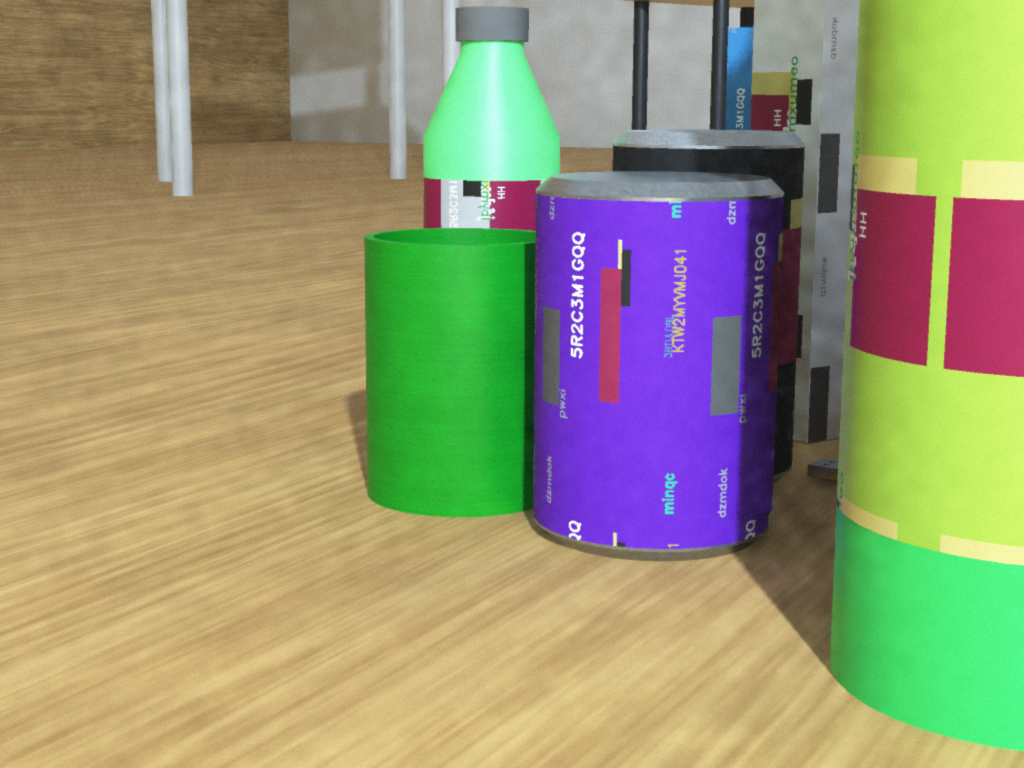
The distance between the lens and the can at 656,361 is 42.9 cm.
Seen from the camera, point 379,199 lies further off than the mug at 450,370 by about 154.1 cm.
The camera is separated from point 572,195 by 43.2 cm.
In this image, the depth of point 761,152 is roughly 49.8 cm.
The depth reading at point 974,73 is 29.9 cm.
